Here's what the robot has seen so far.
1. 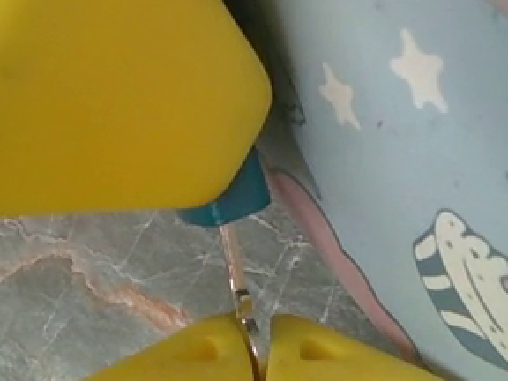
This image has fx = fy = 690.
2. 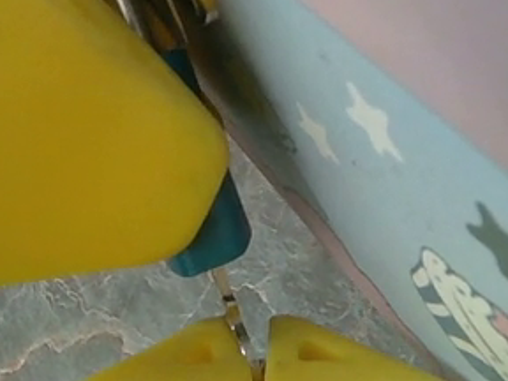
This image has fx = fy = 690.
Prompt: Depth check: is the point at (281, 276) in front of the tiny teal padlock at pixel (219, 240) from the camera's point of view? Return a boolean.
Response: false

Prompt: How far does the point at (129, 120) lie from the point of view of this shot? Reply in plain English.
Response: Roughly 6.3 centimeters from the viewpoint.

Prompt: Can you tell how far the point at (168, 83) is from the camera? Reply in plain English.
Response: 6.7 centimeters, roughly.

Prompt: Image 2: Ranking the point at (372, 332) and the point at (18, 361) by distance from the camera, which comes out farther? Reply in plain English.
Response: The point at (18, 361), I'd say.

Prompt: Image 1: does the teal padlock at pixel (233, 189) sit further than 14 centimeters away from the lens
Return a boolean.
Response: false

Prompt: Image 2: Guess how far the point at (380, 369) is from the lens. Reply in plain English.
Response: 7.9 centimeters from the camera.

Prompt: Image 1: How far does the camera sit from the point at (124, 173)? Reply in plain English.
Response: The point at (124, 173) sits about 6.3 centimeters away.

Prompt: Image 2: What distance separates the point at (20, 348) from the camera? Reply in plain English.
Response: It's about 21.0 centimeters away.

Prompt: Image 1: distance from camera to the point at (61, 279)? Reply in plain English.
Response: About 17.8 centimeters.

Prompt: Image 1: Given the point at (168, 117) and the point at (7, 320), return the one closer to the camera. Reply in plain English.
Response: The point at (168, 117).

